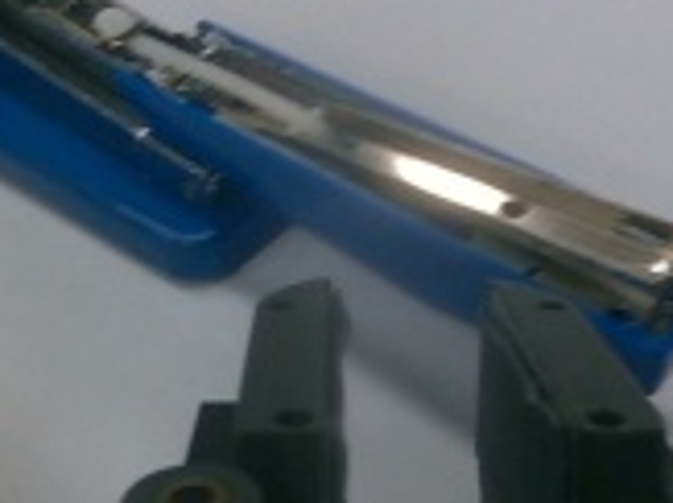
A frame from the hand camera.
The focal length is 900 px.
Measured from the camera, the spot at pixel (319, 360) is 88 millimetres away.
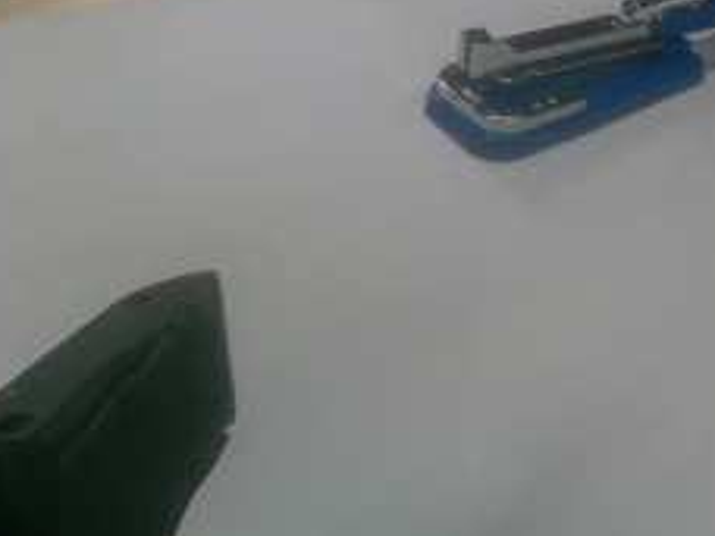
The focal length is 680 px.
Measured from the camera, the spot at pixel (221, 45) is 348 millimetres away.
